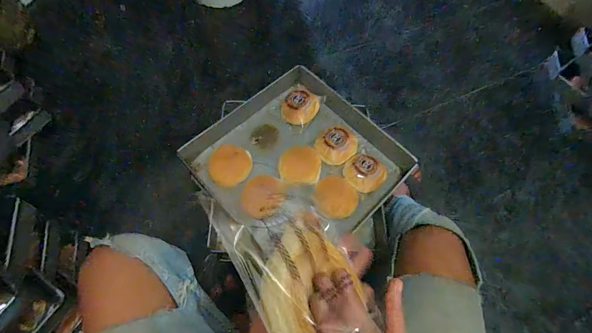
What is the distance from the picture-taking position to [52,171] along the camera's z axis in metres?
0.693

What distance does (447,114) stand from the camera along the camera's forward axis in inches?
44.96

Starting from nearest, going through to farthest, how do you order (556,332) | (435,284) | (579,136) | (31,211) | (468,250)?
(435,284) → (468,250) → (31,211) → (556,332) → (579,136)

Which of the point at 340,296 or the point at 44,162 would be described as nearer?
the point at 340,296

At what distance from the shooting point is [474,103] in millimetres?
1144

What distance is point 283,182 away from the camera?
2.513 ft

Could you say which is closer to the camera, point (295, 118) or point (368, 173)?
point (368, 173)

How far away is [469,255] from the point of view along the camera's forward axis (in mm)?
513

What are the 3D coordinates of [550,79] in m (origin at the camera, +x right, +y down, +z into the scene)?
(1.048, -0.357, 1.292)

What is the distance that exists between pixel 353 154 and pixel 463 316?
442mm

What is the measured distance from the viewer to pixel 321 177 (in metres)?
0.786

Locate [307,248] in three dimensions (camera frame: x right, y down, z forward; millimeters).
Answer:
(9, 63, 240)

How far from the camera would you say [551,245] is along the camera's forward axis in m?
0.750

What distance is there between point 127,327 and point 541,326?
0.886 metres

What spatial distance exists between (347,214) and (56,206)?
64.7 centimetres

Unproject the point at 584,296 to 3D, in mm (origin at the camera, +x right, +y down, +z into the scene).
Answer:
(606, 272, 658)

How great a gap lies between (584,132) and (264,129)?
3.848ft

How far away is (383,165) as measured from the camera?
77.9cm

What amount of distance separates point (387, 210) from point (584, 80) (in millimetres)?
1117

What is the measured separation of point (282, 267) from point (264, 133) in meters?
0.659

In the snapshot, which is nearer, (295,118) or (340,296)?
(340,296)

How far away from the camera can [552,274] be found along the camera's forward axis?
740 millimetres

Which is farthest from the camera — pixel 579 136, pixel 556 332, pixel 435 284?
pixel 579 136
